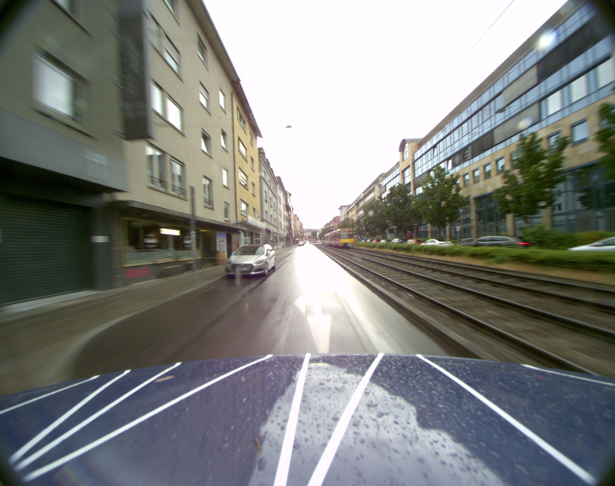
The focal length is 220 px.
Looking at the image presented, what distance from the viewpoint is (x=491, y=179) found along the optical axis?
23.9m

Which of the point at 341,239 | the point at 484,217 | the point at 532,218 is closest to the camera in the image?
the point at 532,218

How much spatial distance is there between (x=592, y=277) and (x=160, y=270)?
15.9 m

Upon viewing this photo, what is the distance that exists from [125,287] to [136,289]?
0.37 metres

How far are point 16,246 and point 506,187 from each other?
2795 centimetres

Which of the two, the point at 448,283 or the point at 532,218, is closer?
the point at 448,283

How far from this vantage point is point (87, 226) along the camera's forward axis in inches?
260

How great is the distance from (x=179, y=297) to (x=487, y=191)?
31.1m

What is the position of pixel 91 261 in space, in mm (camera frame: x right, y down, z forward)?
(-6671, 506, 6622)

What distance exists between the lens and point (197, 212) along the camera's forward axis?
12.5m

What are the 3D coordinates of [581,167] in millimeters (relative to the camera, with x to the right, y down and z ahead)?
(20219, -5786, 16005)

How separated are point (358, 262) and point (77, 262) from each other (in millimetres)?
15107

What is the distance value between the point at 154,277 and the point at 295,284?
6.01 m

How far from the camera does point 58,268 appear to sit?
5.99m

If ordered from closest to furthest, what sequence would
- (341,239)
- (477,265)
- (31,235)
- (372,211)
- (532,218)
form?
(31,235)
(477,265)
(532,218)
(341,239)
(372,211)

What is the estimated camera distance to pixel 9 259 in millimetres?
5078

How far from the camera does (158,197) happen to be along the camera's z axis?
9598mm

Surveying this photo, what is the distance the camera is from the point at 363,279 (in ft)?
30.0

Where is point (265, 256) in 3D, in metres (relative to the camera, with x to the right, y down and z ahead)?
(-2.09, 0.54, 10.42)

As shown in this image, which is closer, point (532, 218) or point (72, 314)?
point (72, 314)

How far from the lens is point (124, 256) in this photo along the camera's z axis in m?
7.76

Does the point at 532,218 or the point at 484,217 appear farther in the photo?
the point at 484,217

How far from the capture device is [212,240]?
48.1 feet
